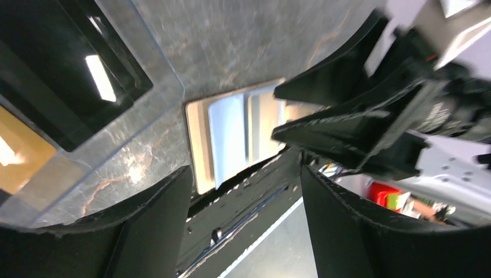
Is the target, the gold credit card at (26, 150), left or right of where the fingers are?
Left
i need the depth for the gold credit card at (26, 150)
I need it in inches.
6.5 inches
